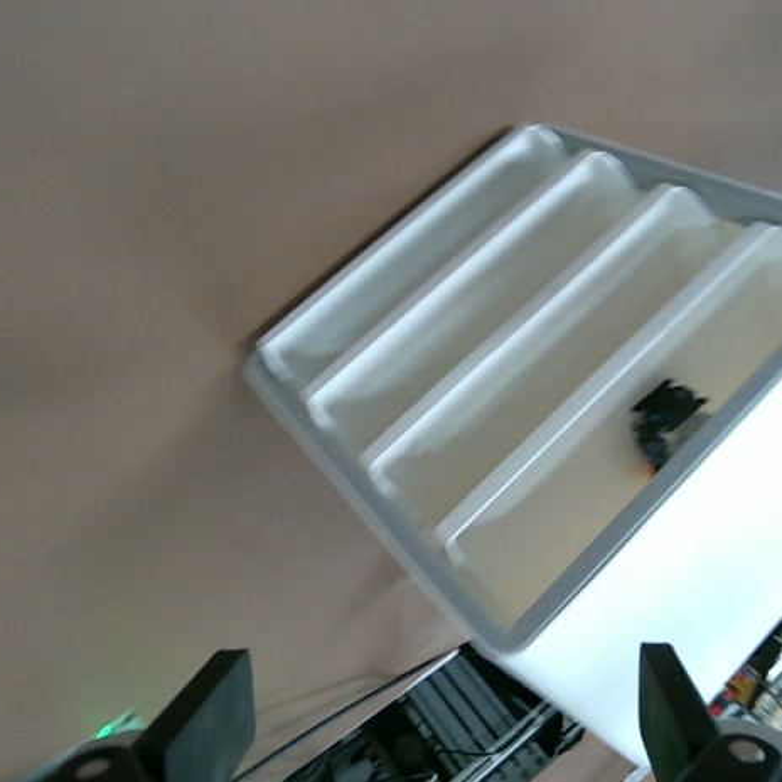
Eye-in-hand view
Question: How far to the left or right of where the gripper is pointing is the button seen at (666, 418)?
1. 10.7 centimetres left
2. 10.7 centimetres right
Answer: 2

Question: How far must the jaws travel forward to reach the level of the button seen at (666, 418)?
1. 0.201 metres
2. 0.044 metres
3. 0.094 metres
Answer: 1

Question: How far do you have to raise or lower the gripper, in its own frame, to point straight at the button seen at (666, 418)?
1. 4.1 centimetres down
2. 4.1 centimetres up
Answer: 2

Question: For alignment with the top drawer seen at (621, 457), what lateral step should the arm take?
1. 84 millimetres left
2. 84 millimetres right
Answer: 2

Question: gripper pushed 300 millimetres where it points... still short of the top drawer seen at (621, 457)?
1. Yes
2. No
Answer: 2

